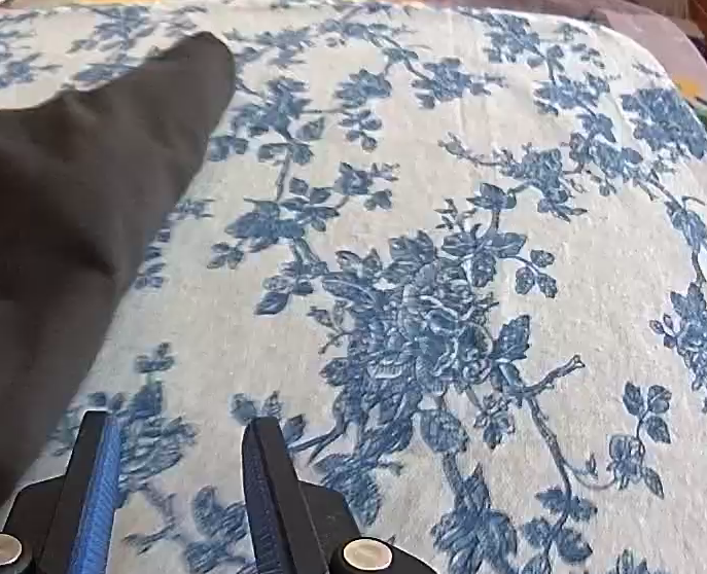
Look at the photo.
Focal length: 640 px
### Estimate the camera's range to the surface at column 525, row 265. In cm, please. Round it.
20 centimetres or so.

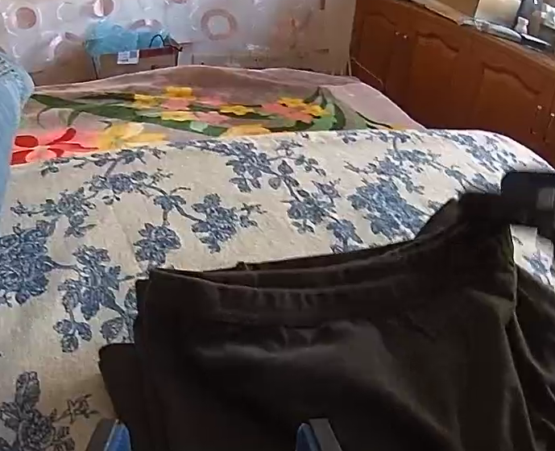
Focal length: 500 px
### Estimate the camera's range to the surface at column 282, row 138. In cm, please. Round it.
38 centimetres or so.

